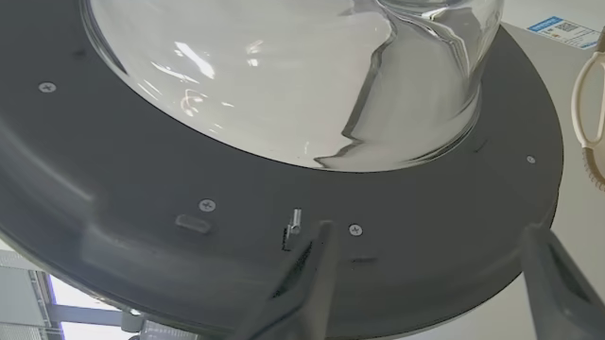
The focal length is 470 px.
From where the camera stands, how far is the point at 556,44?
715 millimetres

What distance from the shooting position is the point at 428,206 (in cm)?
23.4

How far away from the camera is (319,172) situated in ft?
0.770

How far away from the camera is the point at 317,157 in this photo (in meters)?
0.239

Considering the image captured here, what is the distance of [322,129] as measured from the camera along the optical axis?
239 millimetres

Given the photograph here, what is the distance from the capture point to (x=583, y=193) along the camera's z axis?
0.590 meters

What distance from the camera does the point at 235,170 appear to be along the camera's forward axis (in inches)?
8.84

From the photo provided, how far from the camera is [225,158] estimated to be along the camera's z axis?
0.745ft

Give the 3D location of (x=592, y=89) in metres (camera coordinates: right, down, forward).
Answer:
(0.301, -0.085, 0.443)

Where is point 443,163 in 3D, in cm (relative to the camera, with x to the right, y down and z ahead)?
(7.7, -0.3, 25.1)

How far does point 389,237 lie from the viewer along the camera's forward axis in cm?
22.3
